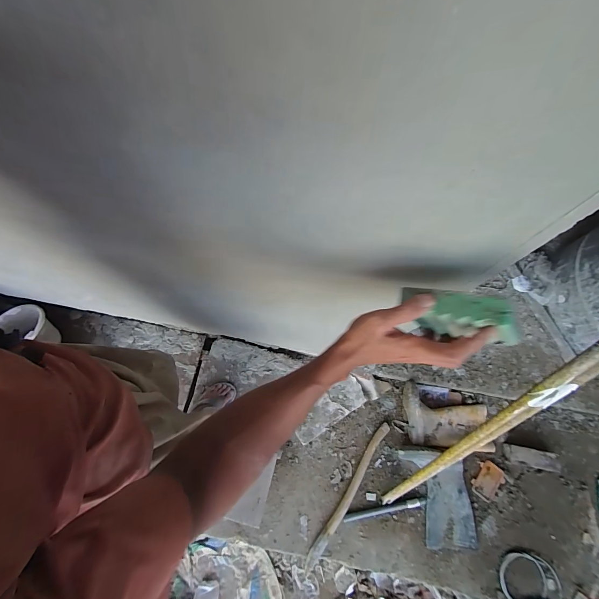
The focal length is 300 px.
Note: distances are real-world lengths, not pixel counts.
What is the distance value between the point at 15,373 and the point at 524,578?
169.0cm

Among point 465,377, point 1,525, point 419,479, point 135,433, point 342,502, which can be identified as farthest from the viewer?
point 465,377

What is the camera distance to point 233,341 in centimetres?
132.3

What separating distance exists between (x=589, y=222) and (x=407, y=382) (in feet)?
3.685

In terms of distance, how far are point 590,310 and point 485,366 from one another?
459mm

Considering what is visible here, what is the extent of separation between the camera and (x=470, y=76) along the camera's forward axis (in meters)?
0.186

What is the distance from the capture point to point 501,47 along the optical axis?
169 millimetres

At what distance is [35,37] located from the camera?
20.5 centimetres

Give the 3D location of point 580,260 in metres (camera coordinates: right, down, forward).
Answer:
(1.198, -0.166, 1.286)

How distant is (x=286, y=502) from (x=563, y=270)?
1.549m

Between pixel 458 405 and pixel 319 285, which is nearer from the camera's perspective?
pixel 319 285

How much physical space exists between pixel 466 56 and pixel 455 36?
14mm

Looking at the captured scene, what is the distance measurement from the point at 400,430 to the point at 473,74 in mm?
1348

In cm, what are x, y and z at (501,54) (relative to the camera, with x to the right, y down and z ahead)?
(11.6, -14.1, 17.2)

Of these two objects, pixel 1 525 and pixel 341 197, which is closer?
pixel 1 525

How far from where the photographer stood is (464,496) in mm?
1199

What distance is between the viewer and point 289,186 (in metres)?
0.298

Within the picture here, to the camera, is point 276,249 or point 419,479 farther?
point 419,479

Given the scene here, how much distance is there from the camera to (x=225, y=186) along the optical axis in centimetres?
31.5

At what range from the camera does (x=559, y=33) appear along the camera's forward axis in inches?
6.22

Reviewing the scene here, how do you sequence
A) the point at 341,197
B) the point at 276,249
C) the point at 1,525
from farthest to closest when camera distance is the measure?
1. the point at 276,249
2. the point at 341,197
3. the point at 1,525

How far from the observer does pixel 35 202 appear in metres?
0.443

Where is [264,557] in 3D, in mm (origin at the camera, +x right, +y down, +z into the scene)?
(-150, 1085, 1268)
